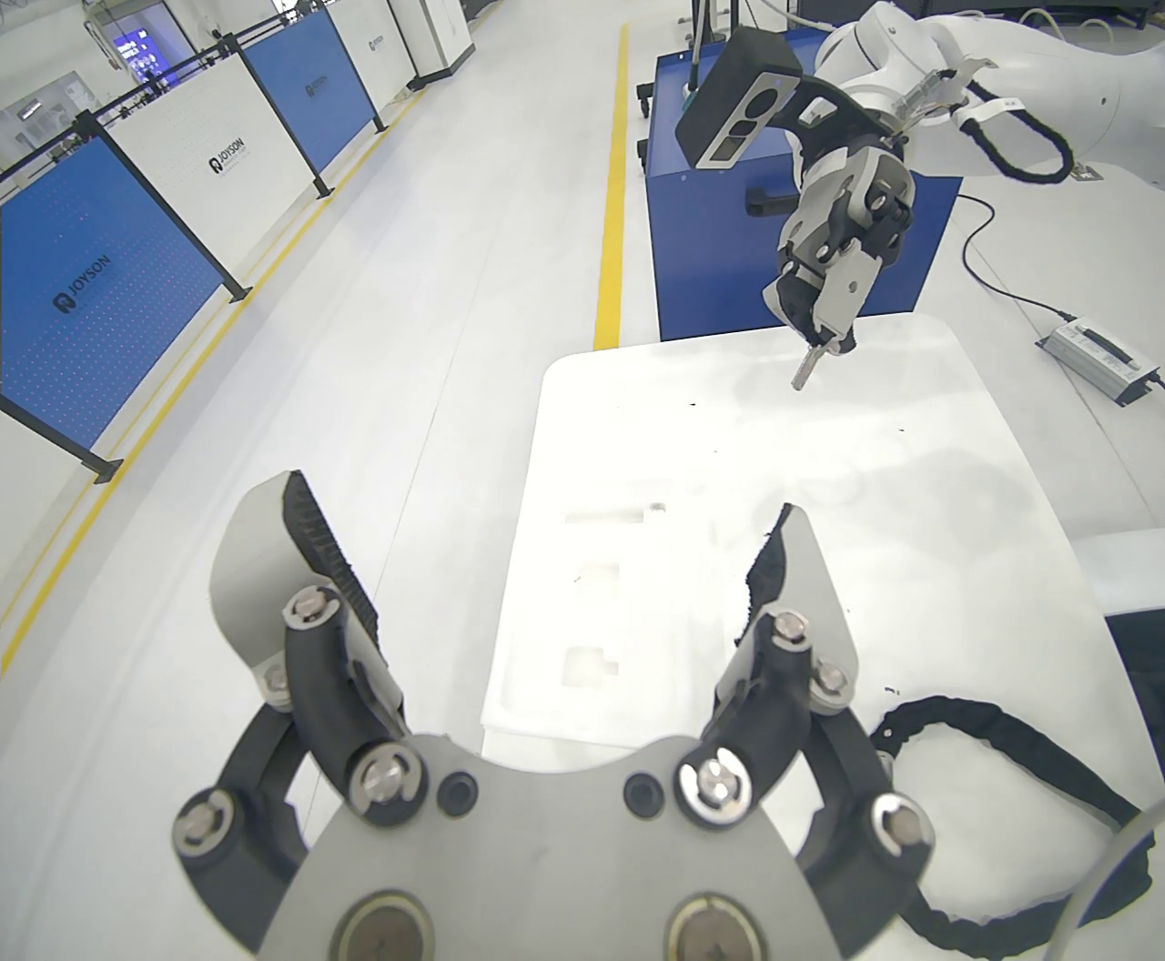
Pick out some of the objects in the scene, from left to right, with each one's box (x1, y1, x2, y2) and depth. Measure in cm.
1. white barrier panel: [111, 56, 312, 270], 269.6 cm
2. blue barrier panel: [245, 13, 372, 171], 338.7 cm
3. white barrier panel: [327, 0, 416, 110], 408.0 cm
4. white cabinet: [387, 0, 473, 86], 456.3 cm
5. blue metal cabinet: [646, 29, 961, 340], 65.5 cm

